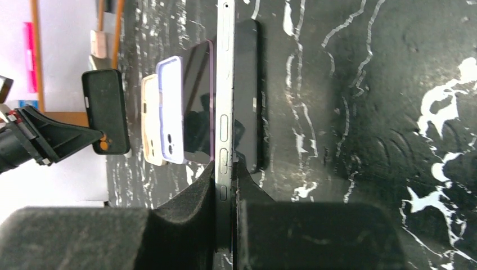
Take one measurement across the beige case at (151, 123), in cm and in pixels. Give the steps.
True size ≈ 15.8 cm
Edge pixels: (147, 76), (155, 164)
Apparent size = √((155 − 147)² + (164 − 76)²) = 88 px
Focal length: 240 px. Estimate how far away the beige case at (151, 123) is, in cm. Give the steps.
Depth = focal length × true size ÷ apparent size = 240 × 15.8 ÷ 88 = 43.1 cm
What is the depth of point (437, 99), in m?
0.128
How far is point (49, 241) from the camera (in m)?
0.031
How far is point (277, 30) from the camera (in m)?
0.207
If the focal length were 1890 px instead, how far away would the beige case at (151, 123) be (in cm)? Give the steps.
Depth = focal length × true size ÷ apparent size = 1890 × 15.8 ÷ 88 = 339.3 cm
